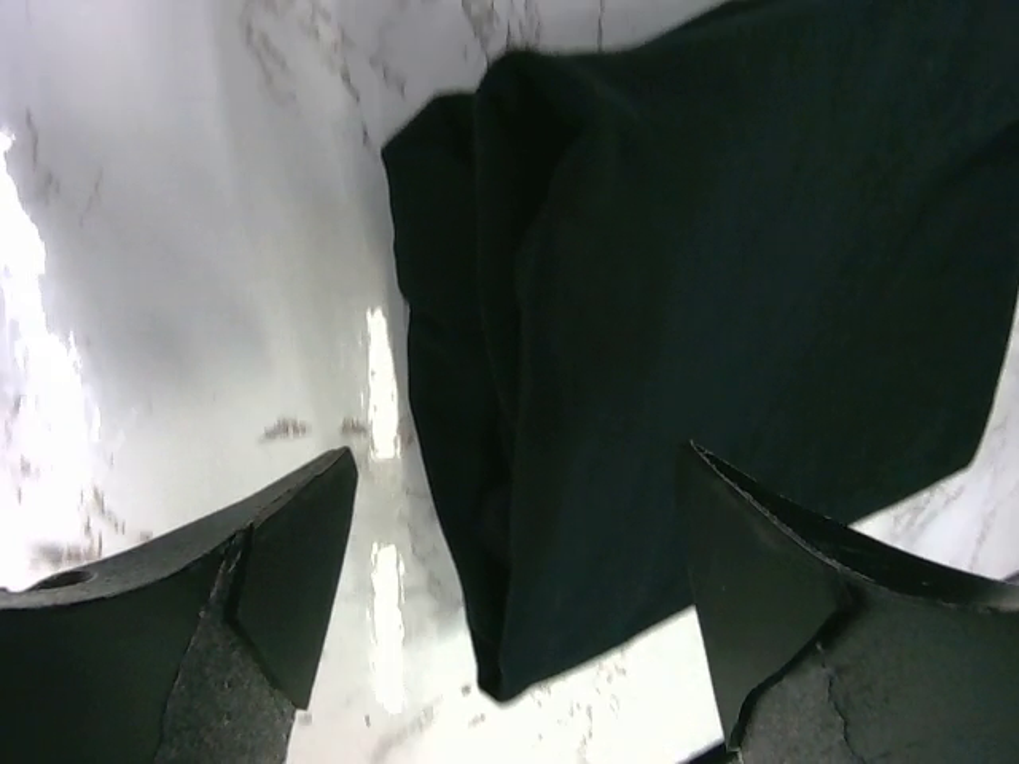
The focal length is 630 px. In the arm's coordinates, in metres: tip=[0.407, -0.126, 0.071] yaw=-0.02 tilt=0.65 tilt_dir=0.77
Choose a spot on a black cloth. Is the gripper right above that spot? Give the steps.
Black cloth: at (730, 234)
Spot straight below the gripper: (431, 382)
Error right in the image ≈ 0.090 m
Error up in the image ≈ 0.041 m
Image right, in the arm's axes = (cos(yaw), sin(yaw)) = (cos(-0.02), sin(-0.02)) = (1.000, -0.020)
Image up, in the arm's axes = (-sin(yaw), cos(yaw)) = (0.020, 1.000)
Move = error right × image right + error up × image up = 0.090 × (1.000, -0.020) + 0.041 × (0.020, 1.000) = (0.091, 0.039) m
Target = tip + move = (0.407, -0.126) + (0.091, 0.039) = (0.498, -0.087) m
Length of the move = √(0.091² + 0.039²) = 0.099 m
Lined up (within 0.02 m)? 0.099 ≥ 0.02, so no
